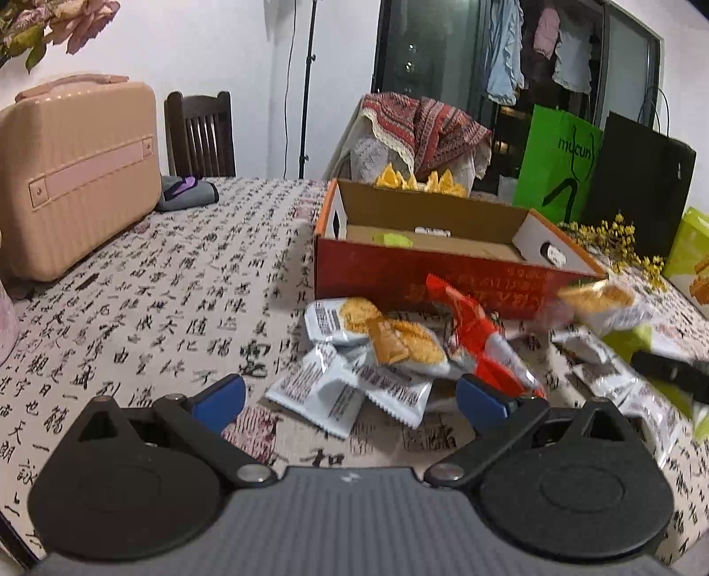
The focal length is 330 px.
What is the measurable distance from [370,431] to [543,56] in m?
3.110

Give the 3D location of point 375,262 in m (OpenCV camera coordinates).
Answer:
(0.021, -0.029, 0.296)

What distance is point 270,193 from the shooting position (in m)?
0.630

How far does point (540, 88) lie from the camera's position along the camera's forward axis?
226.3 centimetres

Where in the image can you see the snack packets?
(594, 305)

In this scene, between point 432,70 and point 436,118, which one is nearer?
point 436,118

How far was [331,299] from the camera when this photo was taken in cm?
30.7

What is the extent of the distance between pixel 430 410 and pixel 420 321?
4.58 inches

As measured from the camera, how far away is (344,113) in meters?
1.722

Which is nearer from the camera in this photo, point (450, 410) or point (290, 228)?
point (450, 410)

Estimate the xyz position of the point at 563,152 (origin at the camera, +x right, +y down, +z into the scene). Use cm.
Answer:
(45.3, -30.5, 55.5)

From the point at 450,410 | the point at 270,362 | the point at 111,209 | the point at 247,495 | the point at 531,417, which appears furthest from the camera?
the point at 111,209

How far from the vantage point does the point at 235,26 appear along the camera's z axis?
0.971 m

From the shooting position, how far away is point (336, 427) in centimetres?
20.6

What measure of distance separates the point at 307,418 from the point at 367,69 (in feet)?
6.644

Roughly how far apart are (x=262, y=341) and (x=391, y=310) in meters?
0.130

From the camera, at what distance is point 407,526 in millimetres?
45

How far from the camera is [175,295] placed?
12.33 inches
